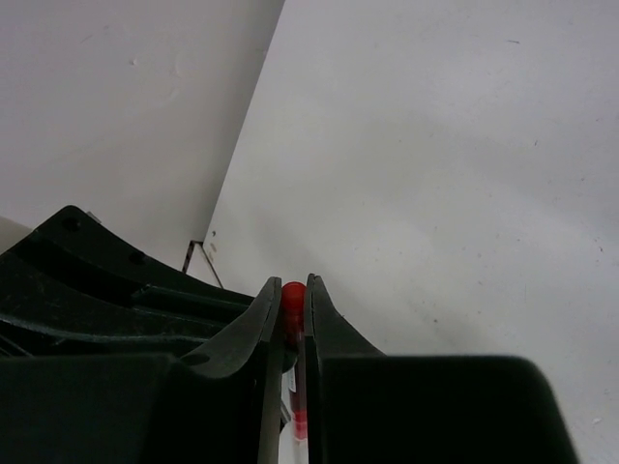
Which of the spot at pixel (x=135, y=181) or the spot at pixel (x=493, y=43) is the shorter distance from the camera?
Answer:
the spot at pixel (x=493, y=43)
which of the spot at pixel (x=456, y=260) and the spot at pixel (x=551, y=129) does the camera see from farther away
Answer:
the spot at pixel (x=456, y=260)
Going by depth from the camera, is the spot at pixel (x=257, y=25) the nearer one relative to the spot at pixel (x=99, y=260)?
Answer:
no
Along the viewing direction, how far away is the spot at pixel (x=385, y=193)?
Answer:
35.6 centimetres
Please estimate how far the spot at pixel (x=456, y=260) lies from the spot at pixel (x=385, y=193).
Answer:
9.7 centimetres
